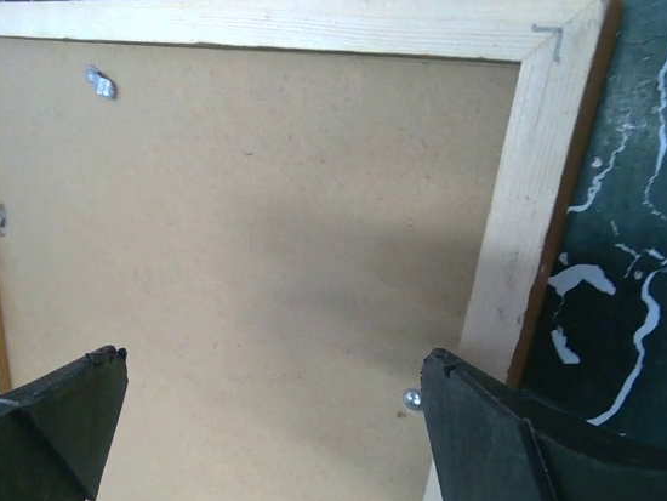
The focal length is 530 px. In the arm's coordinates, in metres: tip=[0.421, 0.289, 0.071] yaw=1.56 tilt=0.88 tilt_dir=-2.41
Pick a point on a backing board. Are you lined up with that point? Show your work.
Backing board: pixel (248, 205)
Where the gripper would land if lowered straight down: (362, 316)
Gap right in the image ≈ -0.049 m
Gap up in the image ≈ 0.036 m
Image right, in the arm's axes = (cos(yaw), sin(yaw)) = (cos(1.56), sin(1.56)) = (0.011, 1.000)
Image up, in the arm's axes = (-sin(yaw), cos(yaw)) = (-1.000, 0.011)
Move = gap right × image right + gap up × image up = -0.049 × (0.011, 1.000) + 0.036 × (-1.000, 0.011) = (-0.037, -0.049) m
Goal = tip + move = (0.421, 0.289) + (-0.037, -0.049) = (0.384, 0.240) m
Distance to move = √((-0.037)² + (-0.049)²) = 0.061 m
Lined up (within 0.02 m)? 0.061 ≥ 0.02, so no
